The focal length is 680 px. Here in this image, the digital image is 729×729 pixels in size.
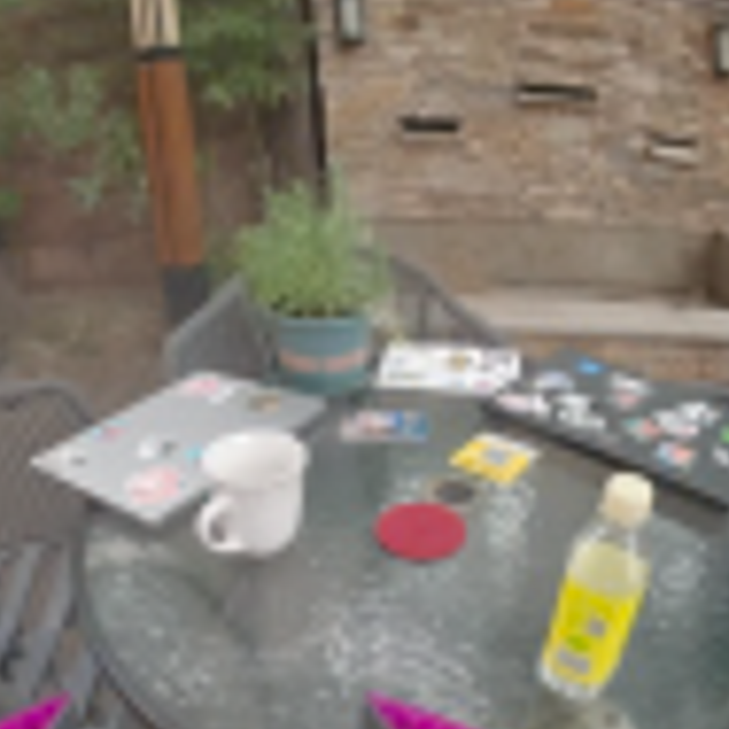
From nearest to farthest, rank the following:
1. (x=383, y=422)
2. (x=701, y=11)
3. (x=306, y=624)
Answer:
1. (x=306, y=624)
2. (x=383, y=422)
3. (x=701, y=11)

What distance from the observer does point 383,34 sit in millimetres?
3478

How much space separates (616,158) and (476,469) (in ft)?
11.680

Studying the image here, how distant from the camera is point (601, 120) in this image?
3596mm

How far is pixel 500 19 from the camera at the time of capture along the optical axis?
11.225ft

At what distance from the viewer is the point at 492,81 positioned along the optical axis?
3559mm

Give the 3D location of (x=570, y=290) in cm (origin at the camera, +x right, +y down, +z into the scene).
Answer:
(126.3, -46.1, 397.9)

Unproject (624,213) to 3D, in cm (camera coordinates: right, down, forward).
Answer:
(159.1, -92.1, 379.3)

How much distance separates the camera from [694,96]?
136.71 inches

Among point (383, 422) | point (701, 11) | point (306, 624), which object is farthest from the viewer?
point (701, 11)

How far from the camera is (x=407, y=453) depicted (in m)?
0.719

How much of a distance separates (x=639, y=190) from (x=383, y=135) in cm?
155.3

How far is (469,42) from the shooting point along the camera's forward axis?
11.437 feet

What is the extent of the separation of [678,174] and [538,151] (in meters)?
0.908

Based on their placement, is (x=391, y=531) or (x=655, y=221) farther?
(x=655, y=221)

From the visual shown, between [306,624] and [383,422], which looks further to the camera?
[383,422]

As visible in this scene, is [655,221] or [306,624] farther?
[655,221]

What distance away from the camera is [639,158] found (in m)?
3.661

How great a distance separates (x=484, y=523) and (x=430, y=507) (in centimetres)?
5.3

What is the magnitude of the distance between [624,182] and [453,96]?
1113 mm

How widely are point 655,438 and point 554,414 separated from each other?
0.400 feet

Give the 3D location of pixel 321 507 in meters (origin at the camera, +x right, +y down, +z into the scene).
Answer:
(-0.037, 0.132, 0.620)

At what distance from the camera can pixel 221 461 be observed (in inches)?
21.89
